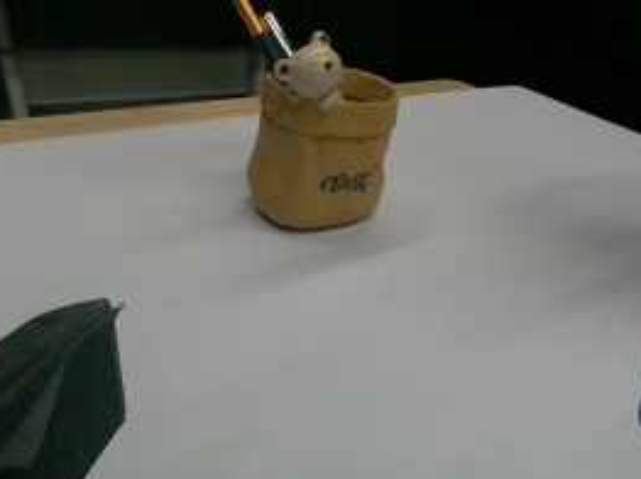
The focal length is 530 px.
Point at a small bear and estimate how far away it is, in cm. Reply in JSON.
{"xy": [307, 72], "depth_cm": 25.6}
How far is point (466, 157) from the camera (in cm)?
45.4
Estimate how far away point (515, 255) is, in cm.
32.9
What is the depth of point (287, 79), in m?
0.261
